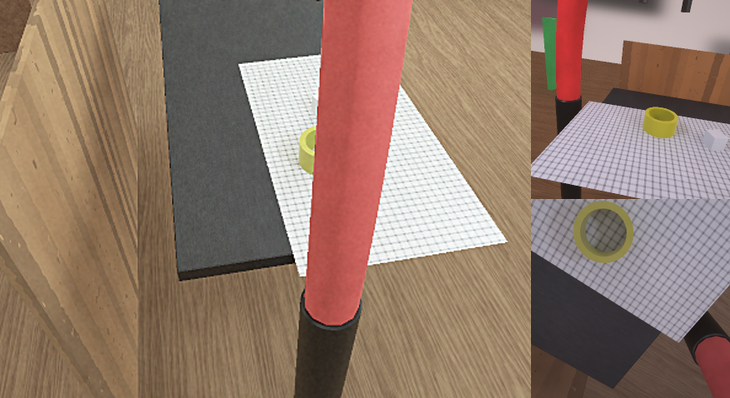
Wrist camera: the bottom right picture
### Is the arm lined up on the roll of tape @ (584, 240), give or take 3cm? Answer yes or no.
no

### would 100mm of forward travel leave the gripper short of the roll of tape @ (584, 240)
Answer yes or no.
yes

